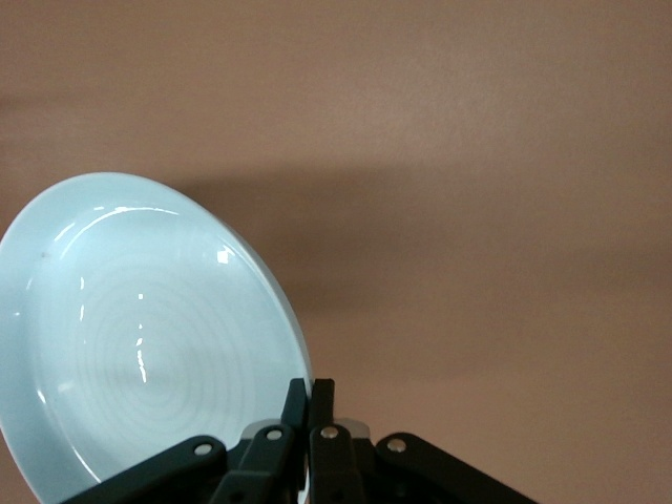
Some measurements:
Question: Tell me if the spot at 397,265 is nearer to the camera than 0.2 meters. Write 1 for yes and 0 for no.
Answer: 0

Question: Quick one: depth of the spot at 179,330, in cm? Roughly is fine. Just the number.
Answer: 17

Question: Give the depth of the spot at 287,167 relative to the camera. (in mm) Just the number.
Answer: 320

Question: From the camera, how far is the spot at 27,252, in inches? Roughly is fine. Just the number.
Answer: 7

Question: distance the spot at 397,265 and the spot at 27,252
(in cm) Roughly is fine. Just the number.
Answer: 24

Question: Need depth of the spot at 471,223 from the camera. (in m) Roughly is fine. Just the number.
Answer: 0.32

